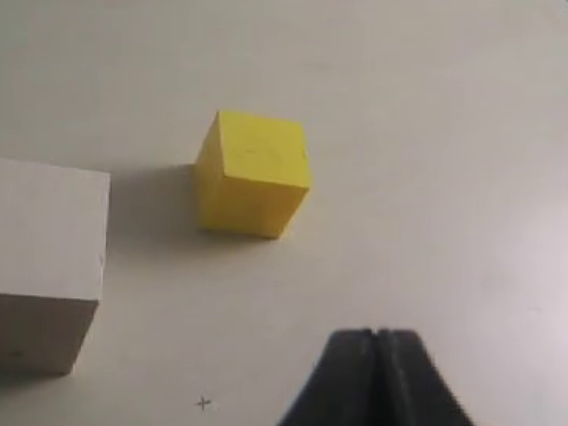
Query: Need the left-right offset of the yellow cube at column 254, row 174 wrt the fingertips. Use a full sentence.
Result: Lining my fingers up with the yellow cube at column 254, row 174 takes a sideways move of 80 mm to the left.
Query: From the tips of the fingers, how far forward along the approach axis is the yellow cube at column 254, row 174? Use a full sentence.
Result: Projected onto the approach axis, the distance from the fingertips to the yellow cube at column 254, row 174 comes to 367 mm.
